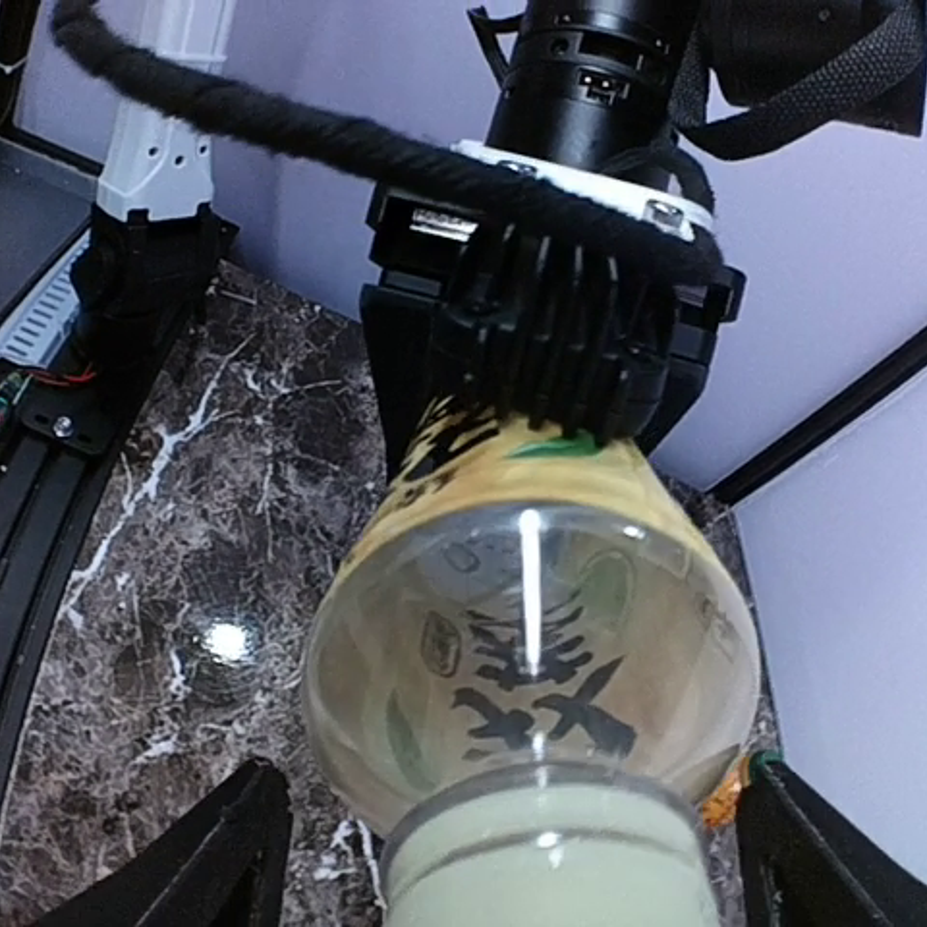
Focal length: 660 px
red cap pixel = not in this picture
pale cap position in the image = (x=543, y=860)
